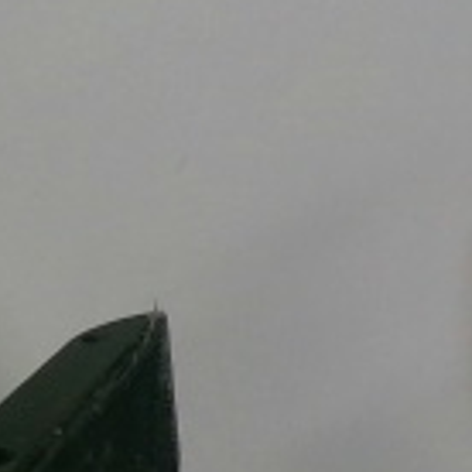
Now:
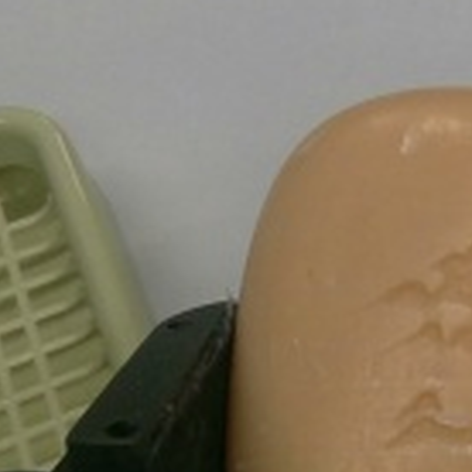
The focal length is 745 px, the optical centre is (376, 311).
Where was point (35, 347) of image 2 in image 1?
out of view
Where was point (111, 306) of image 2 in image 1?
out of view
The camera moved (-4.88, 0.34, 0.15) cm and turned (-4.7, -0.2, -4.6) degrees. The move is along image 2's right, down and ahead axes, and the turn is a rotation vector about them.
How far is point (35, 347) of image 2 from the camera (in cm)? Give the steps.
Same point in image 1: out of view, so can't triangulate
Depth ~ 17.6 cm
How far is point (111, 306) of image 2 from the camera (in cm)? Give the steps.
Same point in image 1: out of view, so can't triangulate
Depth ~ 16.3 cm
